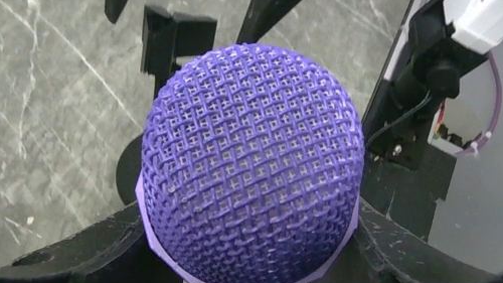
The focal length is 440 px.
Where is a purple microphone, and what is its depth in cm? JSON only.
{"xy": [248, 187], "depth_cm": 8.1}
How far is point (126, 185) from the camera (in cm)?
43.7
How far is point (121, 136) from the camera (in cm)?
47.1
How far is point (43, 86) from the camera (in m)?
0.482
